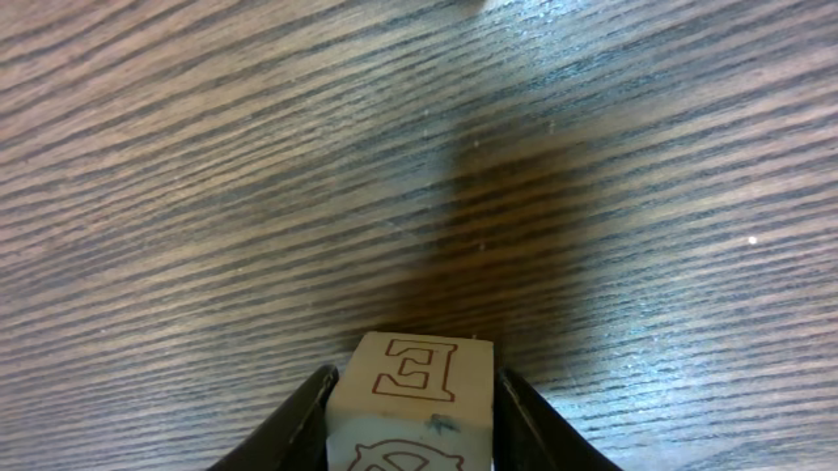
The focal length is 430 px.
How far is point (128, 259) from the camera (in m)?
0.115
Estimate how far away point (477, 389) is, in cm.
8.4
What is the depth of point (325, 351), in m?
0.110
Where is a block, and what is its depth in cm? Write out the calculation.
Pixel: (409, 406)
Endpoints: (329, 401), (491, 401)
Apparent size = 491 - 329 = 162 px
Physical size ≈ 3.1 cm
Depth = focal length · physical size / apparent size = 430 · 3.1 / 162 = 8.2 cm
